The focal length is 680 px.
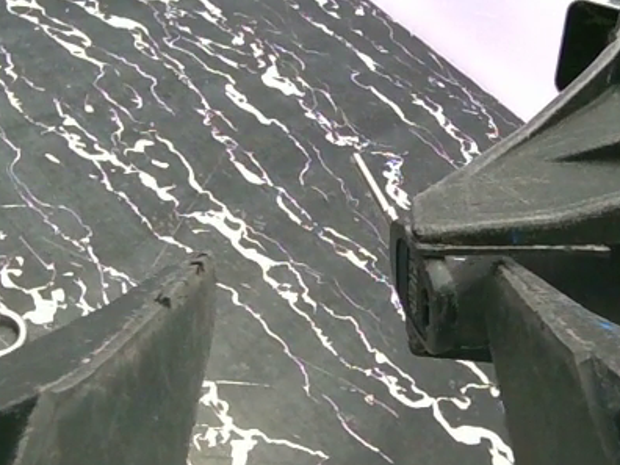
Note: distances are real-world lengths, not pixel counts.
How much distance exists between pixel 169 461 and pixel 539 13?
68.0 centimetres

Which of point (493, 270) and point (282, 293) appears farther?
point (282, 293)

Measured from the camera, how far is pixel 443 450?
0.400 m

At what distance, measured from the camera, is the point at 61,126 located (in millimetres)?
467

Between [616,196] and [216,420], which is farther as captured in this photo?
[216,420]

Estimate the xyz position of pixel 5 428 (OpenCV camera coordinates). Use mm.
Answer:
(-29, 18, 67)

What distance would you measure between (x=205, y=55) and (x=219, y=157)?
0.129 meters

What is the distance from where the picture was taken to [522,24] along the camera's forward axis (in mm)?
702

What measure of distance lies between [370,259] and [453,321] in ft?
1.114

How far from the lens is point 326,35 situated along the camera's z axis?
682 mm

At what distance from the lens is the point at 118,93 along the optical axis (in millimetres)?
511

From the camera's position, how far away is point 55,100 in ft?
1.582

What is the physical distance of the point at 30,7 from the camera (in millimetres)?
541

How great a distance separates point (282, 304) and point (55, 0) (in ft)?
1.084

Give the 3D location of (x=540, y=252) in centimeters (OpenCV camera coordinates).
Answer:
(5.5, 0.5, 15.8)

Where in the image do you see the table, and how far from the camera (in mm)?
(100, 91), 504 mm

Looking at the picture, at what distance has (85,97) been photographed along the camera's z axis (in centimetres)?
49.4

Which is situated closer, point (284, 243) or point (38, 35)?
point (284, 243)
